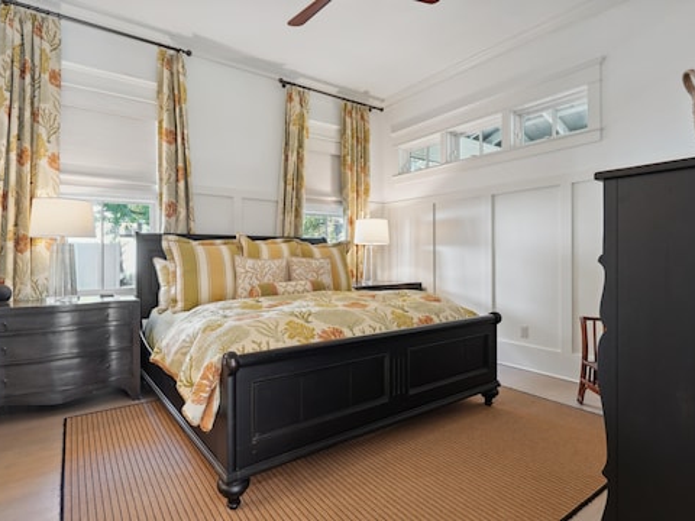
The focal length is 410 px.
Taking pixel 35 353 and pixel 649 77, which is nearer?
pixel 35 353

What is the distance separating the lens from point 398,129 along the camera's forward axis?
207 inches

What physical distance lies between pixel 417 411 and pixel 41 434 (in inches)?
91.9

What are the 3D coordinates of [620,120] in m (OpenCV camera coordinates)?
(2.18, -1.12, 3.36)

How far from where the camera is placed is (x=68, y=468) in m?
2.04

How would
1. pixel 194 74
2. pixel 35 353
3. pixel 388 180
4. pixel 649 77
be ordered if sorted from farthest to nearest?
pixel 388 180
pixel 194 74
pixel 649 77
pixel 35 353

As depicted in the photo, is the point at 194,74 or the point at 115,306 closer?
the point at 115,306

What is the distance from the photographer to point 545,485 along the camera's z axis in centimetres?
200

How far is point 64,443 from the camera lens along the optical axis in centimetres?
231

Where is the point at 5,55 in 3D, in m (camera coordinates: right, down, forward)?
(-2.61, -1.56, 2.96)

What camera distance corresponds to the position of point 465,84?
176 inches

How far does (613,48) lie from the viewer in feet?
11.2

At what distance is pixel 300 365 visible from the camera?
2005 mm

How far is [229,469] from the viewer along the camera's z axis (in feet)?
5.83

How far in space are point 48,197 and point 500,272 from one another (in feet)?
13.4

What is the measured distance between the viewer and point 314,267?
361 centimetres

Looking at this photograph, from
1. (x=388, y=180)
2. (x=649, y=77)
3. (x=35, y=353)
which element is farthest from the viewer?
(x=388, y=180)

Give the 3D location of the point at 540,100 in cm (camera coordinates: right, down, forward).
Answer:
(179, -149, 387)

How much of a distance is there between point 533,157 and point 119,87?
3858 millimetres

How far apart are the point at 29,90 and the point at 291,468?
3.38 meters

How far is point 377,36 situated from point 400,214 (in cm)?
213

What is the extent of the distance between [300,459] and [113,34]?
3.79 meters

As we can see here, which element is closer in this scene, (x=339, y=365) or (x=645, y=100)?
(x=339, y=365)
